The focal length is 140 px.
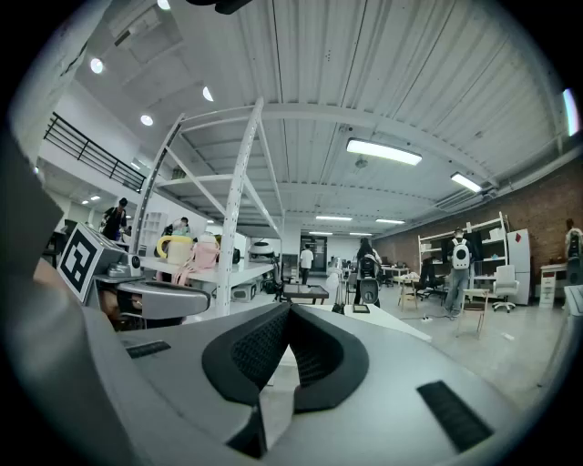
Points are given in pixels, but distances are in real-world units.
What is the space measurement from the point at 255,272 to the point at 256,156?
0.84m

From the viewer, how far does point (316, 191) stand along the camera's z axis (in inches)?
126.12

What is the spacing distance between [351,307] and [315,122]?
2.16 m

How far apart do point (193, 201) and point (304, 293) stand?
1587 millimetres

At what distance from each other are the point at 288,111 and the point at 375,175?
2.27 metres

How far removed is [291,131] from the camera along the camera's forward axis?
68.76 inches

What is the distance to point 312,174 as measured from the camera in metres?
2.79

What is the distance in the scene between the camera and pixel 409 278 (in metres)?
2.35

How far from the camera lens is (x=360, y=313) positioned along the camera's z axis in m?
0.76

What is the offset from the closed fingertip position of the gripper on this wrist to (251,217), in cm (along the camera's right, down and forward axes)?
(-35.8, -18.1, 110.7)

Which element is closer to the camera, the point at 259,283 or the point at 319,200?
the point at 259,283

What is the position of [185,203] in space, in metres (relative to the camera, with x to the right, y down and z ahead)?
(-0.773, -0.208, 0.839)

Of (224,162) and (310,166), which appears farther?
(310,166)

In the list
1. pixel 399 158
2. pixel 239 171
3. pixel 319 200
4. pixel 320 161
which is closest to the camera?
pixel 239 171

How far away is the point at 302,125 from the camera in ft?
5.33

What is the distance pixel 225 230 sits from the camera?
1.493 ft

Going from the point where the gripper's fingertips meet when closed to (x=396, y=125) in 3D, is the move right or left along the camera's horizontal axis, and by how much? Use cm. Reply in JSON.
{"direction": "right", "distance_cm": 138.6}

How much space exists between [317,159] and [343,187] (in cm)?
119.4

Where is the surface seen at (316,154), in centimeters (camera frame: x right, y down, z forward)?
(42.9, -136.7, 219.9)

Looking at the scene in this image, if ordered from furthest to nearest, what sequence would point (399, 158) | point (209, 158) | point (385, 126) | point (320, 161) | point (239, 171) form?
point (320, 161) > point (399, 158) > point (385, 126) > point (209, 158) > point (239, 171)

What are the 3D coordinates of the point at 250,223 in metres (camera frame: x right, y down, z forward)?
(-0.441, -0.091, 1.405)

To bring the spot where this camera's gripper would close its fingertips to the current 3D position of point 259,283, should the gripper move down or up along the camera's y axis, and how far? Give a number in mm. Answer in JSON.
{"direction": "down", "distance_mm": 567}

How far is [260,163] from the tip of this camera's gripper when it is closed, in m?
1.15

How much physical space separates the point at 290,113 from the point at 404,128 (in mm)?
1520

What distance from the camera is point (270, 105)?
4.168 ft

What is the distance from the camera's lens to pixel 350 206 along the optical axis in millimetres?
4307

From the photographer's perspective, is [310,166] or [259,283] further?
[310,166]
